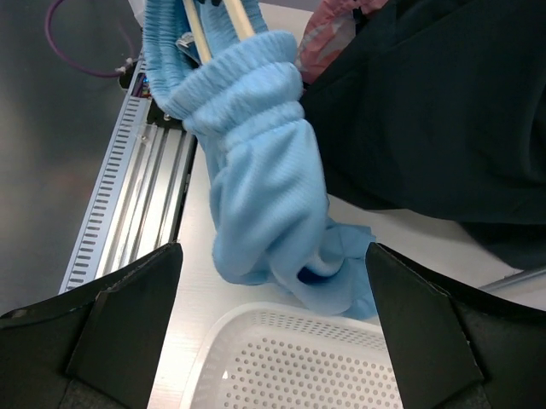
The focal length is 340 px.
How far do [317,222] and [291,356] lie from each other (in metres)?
0.354

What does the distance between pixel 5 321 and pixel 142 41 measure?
69.7 centimetres

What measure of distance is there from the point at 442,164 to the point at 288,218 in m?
0.312

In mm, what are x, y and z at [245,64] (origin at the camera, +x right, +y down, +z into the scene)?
(-14, -64, 149)

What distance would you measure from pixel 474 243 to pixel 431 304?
0.554 meters

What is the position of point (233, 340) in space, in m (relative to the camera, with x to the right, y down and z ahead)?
(-0.057, 0.174, 0.437)

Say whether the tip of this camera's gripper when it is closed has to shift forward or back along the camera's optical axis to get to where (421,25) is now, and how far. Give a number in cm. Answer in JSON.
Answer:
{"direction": "forward", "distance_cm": 13.3}

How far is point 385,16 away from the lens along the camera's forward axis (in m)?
0.317

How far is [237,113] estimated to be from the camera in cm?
15.5

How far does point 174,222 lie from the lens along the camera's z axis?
505 millimetres

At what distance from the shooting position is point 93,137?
0.543 meters

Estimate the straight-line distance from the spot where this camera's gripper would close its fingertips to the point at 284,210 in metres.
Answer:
0.019

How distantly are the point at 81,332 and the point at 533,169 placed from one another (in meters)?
0.452

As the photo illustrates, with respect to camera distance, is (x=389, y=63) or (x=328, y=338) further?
(x=328, y=338)

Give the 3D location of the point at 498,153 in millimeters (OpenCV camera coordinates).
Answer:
(244, -60, 363)

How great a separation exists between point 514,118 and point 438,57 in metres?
0.101

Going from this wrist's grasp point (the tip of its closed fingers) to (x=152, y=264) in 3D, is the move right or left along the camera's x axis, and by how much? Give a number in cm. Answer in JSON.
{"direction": "left", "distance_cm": 4.2}

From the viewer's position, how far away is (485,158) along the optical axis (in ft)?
1.230

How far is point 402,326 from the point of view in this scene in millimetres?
111

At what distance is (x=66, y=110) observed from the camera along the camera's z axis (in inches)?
21.93

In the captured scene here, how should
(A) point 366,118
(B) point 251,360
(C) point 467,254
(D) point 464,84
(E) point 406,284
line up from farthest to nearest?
1. (C) point 467,254
2. (B) point 251,360
3. (A) point 366,118
4. (D) point 464,84
5. (E) point 406,284

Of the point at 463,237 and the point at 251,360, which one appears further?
the point at 463,237

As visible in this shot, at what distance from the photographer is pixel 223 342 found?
15.94 inches

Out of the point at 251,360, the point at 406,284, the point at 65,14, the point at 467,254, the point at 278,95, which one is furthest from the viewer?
the point at 65,14

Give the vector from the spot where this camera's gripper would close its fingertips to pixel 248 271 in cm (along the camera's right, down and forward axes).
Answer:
(-1.5, 1.9, 5.1)

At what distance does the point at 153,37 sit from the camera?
0.289m
